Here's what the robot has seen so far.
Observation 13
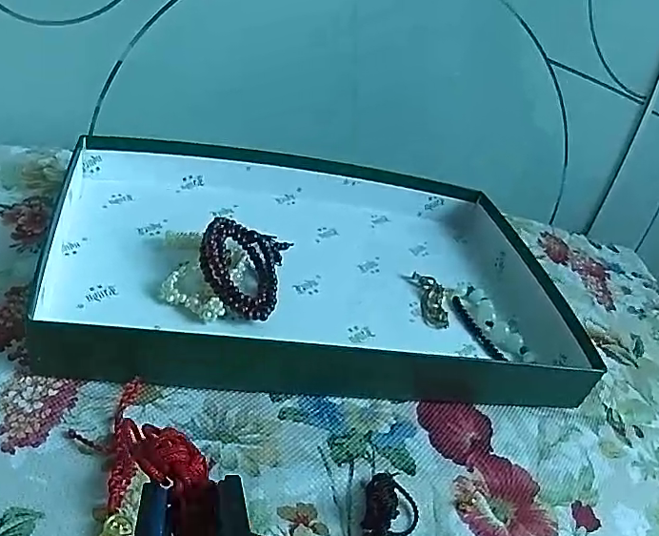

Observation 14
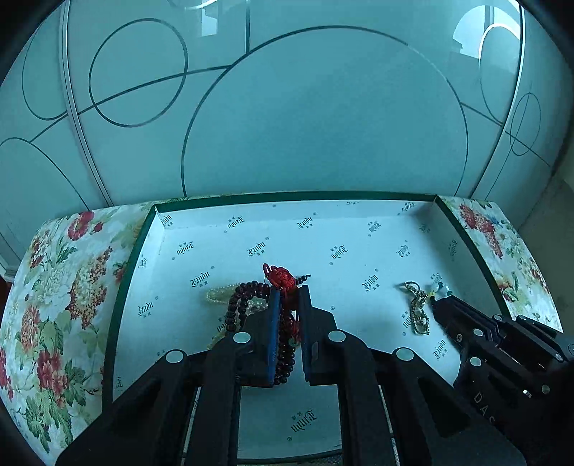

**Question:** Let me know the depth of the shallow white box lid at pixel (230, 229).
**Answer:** In camera coordinates, the shallow white box lid at pixel (230, 229) has a depth of 22.1cm.

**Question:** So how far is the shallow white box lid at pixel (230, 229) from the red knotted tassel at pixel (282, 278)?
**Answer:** distance from the shallow white box lid at pixel (230, 229) to the red knotted tassel at pixel (282, 278) is roughly 11.9cm

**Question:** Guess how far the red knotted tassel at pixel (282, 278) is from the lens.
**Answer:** In this image, the depth of the red knotted tassel at pixel (282, 278) is roughly 12.2cm.

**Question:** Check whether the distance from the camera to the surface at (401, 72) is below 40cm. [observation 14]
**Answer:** yes

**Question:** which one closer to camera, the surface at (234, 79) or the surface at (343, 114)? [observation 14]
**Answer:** For the surface at (234, 79) versus the surface at (343, 114), closer to the camera is the surface at (234, 79).

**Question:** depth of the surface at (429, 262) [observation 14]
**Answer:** The camera is separated from the surface at (429, 262) by 20.4cm.

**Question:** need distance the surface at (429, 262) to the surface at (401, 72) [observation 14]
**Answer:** The direct distance between the surface at (429, 262) and the surface at (401, 72) works out to 23.8cm.

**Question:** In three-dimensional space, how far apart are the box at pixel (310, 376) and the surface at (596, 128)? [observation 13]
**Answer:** The estimated distance from the surface at (596, 128) to the box at pixel (310, 376) is 49.3cm.

